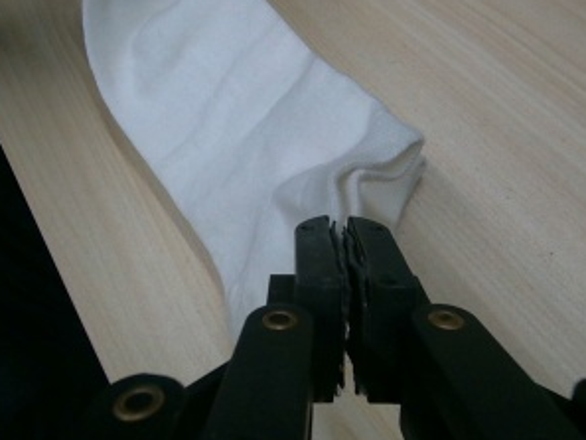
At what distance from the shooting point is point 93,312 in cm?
18.0

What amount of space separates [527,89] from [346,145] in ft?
0.28

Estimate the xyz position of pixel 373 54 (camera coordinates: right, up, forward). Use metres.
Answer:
(0.037, 0.076, 0.195)

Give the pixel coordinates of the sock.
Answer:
(249,137)

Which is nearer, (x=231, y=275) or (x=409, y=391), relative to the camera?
(x=409, y=391)

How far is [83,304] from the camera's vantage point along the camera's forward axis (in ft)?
0.60

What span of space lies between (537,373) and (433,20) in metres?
0.15

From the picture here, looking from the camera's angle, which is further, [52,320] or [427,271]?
[52,320]

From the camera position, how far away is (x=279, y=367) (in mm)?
61

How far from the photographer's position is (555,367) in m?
0.14

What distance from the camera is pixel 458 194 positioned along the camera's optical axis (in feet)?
0.55

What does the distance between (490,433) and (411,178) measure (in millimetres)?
124

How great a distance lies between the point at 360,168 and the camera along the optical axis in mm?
147

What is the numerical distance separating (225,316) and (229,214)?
4.1cm

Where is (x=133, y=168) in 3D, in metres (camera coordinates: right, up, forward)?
(-0.074, 0.024, 0.200)

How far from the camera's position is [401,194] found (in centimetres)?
16.2

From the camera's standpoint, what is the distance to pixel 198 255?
179 millimetres

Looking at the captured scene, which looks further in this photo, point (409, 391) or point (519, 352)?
point (519, 352)
